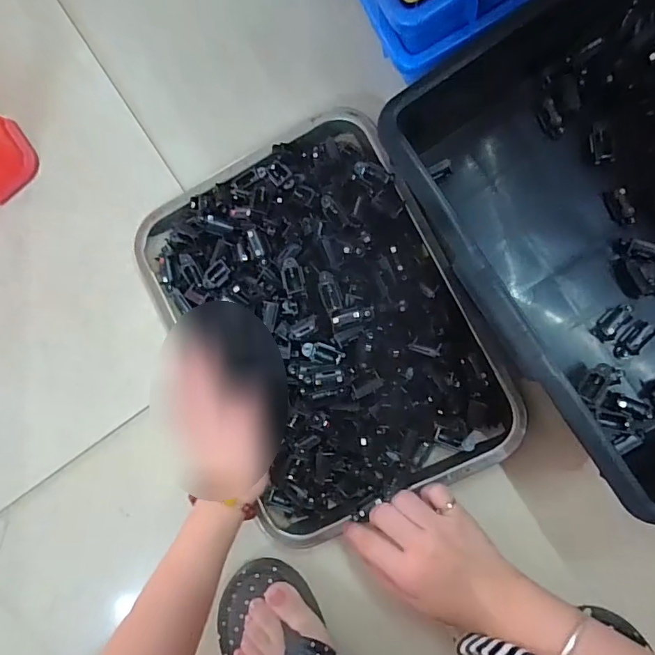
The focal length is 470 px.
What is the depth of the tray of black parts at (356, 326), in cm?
41.1
